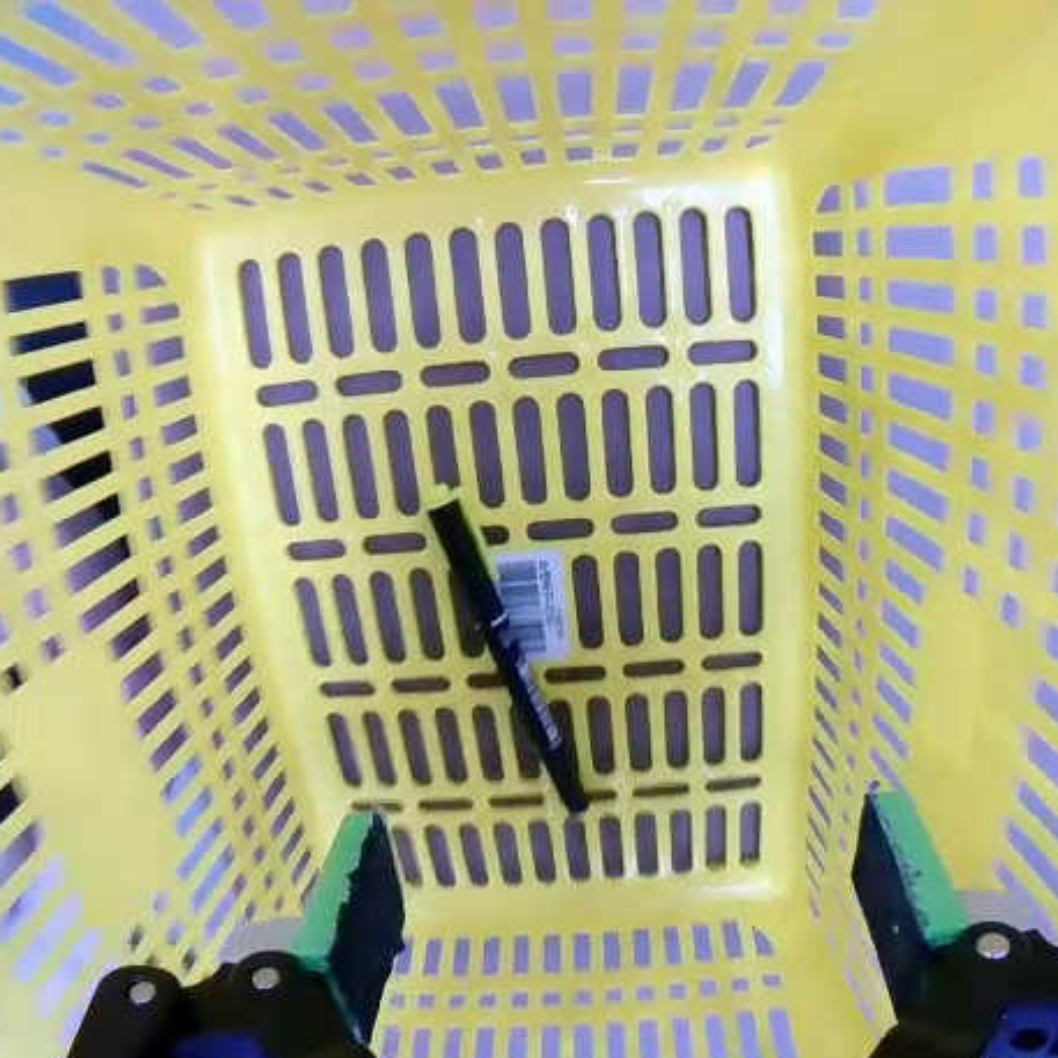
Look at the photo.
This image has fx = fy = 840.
In the frame, the basket seen at (883,348) relative to the barcode label seen at (533,577) is on the right.
Vertical direction of the barcode label seen at (533,577) from the basket seen at (883,348) in the frame: down
